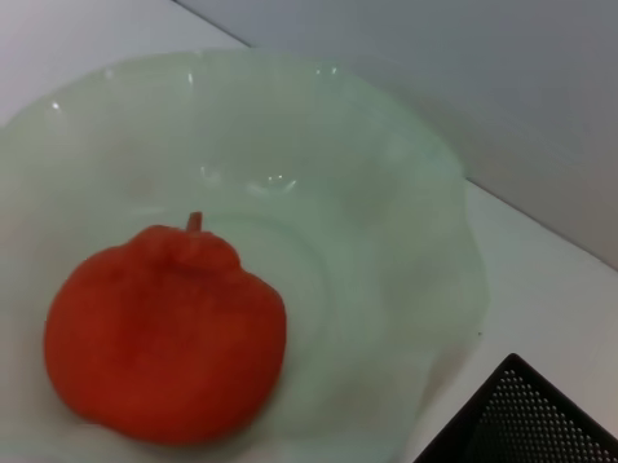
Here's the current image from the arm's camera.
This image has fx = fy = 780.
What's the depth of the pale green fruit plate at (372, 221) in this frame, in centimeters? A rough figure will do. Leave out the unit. 39
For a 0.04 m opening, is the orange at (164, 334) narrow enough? no
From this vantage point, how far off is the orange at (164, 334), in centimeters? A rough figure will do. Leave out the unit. 29
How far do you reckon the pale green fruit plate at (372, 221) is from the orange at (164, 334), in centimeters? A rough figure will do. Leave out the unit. 13
